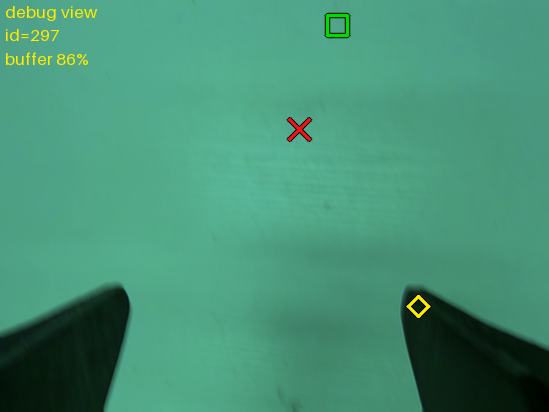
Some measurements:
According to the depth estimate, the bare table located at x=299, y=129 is 29.6 centimeters from the camera.
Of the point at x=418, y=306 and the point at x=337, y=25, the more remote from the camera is the point at x=337, y=25.
